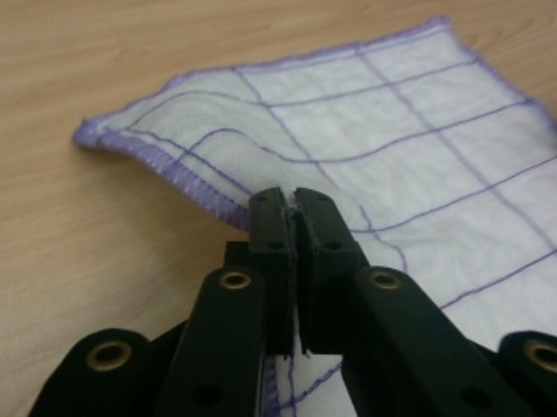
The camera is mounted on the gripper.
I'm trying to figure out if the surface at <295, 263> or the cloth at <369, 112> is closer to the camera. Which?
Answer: The surface at <295, 263>.
